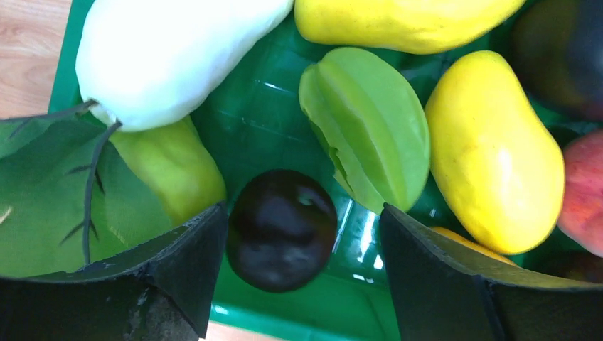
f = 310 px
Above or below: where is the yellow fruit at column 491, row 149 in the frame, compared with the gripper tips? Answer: above
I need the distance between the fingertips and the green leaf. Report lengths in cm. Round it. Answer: 10 cm
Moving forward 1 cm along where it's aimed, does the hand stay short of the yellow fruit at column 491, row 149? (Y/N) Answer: Y
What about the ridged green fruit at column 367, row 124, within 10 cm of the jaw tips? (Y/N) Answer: Y
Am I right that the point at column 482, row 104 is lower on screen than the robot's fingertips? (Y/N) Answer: N
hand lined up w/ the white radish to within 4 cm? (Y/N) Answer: N
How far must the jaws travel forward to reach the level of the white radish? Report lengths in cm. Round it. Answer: 3 cm
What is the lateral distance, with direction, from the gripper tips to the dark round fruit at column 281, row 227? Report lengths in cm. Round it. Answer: 1 cm left
